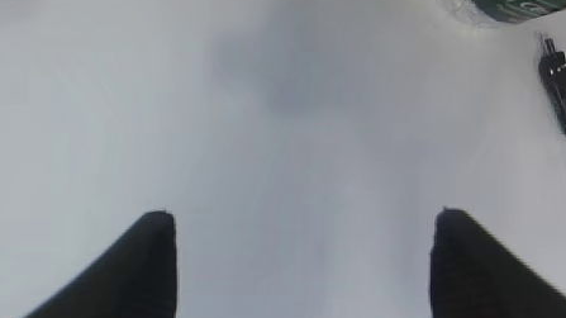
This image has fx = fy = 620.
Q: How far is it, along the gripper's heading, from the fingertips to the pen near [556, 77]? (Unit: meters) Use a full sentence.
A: Only counting the approach direction, the pen near [556, 77] is forward of the fingertip plane by 0.241 m.
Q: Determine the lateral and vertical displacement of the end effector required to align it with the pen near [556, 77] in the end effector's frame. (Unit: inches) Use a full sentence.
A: To center the pen near [556, 77] on the tool axis, the gripper moves 5.8 in to the right and 1.9 in down.
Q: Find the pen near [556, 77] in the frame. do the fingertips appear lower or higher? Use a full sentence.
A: The fingertips are lower in the frame.
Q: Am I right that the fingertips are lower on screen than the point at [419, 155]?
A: Yes.
